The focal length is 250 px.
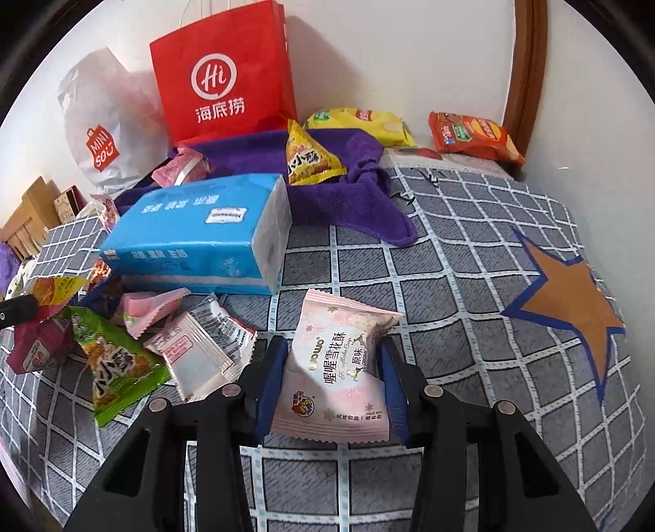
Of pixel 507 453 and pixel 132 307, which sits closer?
pixel 507 453

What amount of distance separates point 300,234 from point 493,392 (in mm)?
191

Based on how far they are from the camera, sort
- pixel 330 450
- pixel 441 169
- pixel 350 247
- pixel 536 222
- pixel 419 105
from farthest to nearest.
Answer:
1. pixel 419 105
2. pixel 441 169
3. pixel 536 222
4. pixel 350 247
5. pixel 330 450

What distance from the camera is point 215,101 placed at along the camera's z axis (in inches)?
12.05

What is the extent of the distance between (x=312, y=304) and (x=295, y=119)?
0.438 meters

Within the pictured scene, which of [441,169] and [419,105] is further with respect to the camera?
[419,105]

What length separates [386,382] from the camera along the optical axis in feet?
0.310

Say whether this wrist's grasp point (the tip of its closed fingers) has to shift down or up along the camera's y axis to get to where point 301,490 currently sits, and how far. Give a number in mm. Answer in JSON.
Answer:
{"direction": "down", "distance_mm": 67}

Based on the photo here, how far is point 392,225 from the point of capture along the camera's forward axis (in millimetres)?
204

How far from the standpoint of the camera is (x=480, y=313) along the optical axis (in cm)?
15.4

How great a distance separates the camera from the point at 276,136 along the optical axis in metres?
0.345

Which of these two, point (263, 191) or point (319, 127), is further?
point (319, 127)

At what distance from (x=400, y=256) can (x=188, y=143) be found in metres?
0.424

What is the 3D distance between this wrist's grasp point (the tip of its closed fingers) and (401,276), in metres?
0.081

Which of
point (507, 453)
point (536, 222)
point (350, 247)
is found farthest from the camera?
point (536, 222)

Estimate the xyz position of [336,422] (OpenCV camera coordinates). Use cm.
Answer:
(0.1, 5.8, 9.0)

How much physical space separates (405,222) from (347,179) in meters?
0.090

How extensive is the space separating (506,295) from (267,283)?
0.179 m

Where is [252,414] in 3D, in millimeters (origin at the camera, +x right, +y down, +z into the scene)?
(-25, 43, 68)

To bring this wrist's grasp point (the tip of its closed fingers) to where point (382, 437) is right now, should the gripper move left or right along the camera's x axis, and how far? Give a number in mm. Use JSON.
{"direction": "right", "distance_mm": 19}

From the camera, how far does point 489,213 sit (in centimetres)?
23.7

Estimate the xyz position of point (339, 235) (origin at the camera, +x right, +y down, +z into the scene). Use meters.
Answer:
(0.005, -0.037, 0.216)

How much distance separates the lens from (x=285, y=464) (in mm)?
98

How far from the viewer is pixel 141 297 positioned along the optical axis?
134 mm

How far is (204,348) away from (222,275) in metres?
0.050

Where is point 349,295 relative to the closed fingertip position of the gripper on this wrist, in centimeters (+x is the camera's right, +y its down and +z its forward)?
(1.0, -2.5, 4.3)

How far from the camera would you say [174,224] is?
14.6 centimetres
